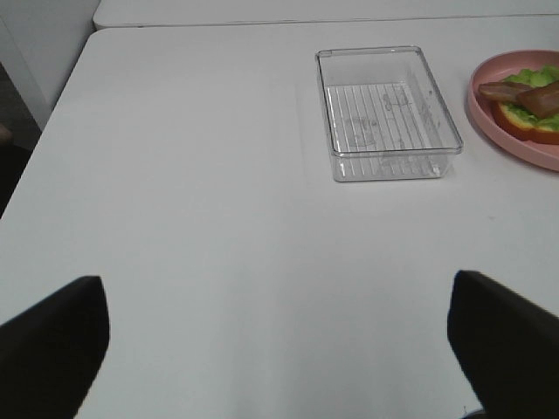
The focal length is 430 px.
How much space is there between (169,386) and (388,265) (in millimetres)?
215

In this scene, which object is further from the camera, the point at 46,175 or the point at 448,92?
the point at 448,92

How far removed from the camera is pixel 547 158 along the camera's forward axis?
18.06 inches

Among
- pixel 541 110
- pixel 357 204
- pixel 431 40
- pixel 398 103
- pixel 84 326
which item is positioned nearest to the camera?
pixel 84 326

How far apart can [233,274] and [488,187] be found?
11.29 inches

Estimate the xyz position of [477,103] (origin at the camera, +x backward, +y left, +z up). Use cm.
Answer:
(-51.6, -23.7, 10.3)

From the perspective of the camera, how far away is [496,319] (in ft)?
0.325

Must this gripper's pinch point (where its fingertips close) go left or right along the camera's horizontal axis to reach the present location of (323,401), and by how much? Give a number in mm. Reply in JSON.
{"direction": "right", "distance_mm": 35}

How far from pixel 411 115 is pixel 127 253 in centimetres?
37.0

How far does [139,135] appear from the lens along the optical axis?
522 mm

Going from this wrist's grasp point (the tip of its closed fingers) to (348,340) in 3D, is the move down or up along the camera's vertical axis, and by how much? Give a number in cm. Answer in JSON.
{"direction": "down", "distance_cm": 9.2}

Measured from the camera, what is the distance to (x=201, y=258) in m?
0.411

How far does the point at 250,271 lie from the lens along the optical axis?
401 millimetres

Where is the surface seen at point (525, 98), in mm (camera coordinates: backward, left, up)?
(-494, -281, 105)

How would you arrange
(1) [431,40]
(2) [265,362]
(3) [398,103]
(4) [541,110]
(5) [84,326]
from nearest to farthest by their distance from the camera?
(5) [84,326] → (2) [265,362] → (4) [541,110] → (3) [398,103] → (1) [431,40]

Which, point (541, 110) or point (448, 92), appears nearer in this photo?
point (541, 110)

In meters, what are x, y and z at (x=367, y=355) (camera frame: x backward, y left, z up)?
(-0.350, -0.072, -0.133)

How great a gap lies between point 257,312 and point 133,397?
0.114m

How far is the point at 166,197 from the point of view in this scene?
0.460m

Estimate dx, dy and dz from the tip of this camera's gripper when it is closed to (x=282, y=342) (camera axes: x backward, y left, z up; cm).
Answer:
(-23.7, -0.4, -9.4)

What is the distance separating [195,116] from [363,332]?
0.331 m

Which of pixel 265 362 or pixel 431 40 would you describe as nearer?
pixel 265 362

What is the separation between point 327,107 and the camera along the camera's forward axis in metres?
0.495

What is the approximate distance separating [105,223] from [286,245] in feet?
0.606

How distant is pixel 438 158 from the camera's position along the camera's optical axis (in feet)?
1.477

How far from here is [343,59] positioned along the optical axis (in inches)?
22.09

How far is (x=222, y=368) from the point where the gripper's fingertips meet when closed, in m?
0.254
